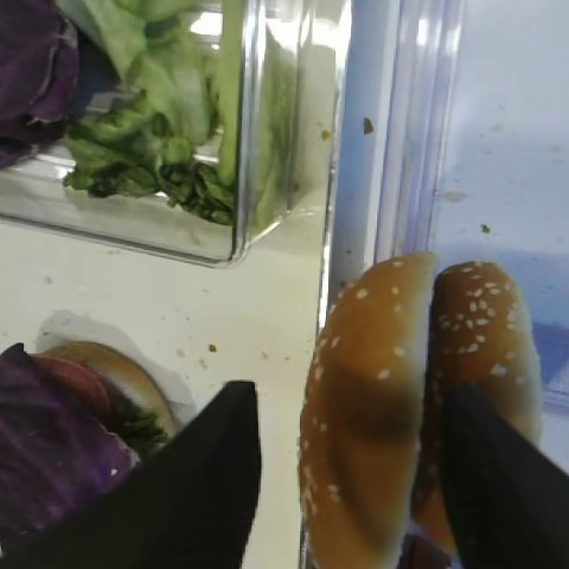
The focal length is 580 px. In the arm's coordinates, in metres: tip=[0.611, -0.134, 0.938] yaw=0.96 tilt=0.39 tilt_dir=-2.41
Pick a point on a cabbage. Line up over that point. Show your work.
Cabbage: at (23, 42)
Going straight down, the gripper lands at: (363, 409)
Error right in the picture ≈ -0.160 m
Error up in the picture ≈ 0.082 m
Picture right, in the arm's axes = (cos(yaw), sin(yaw)) = (cos(0.96), sin(0.96)) = (0.574, 0.819)
Picture up, in the arm's axes = (-sin(yaw), cos(yaw)) = (-0.819, 0.574)
Move = error right × picture right + error up × picture up = -0.160 × (0.574, 0.819) + 0.082 × (-0.819, 0.574) = (-0.159, -0.084) m
Goal = tip + move = (0.611, -0.134) + (-0.159, -0.084) = (0.452, -0.218) m
Distance to move = √((-0.159)² + (-0.084)²) = 0.180 m
Already lined up (within 0.02 m)? 0.180 ≥ 0.02, so no
